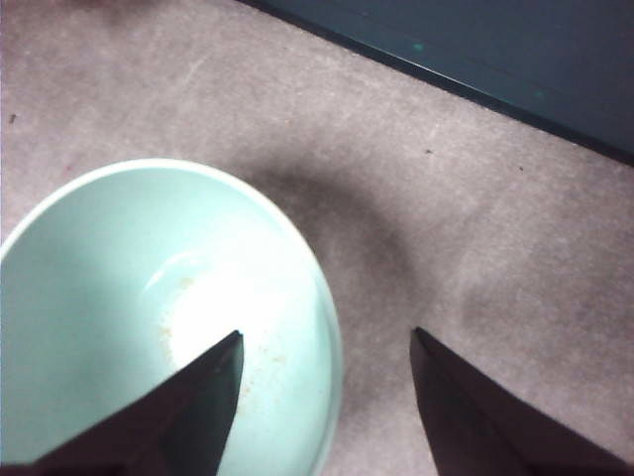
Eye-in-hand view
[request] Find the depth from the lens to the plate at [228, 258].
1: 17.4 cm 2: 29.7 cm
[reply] 1
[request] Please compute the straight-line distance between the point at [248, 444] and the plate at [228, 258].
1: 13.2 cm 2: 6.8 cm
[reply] 2
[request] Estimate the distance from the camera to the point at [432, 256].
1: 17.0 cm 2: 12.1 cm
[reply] 1
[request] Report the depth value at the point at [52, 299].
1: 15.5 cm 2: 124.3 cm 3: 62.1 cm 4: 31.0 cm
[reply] 1
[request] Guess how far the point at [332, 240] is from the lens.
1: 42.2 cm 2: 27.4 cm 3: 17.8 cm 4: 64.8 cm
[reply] 3
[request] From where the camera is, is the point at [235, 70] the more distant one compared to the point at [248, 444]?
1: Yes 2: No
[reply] 1
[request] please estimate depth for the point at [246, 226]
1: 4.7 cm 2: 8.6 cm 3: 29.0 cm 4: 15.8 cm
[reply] 4
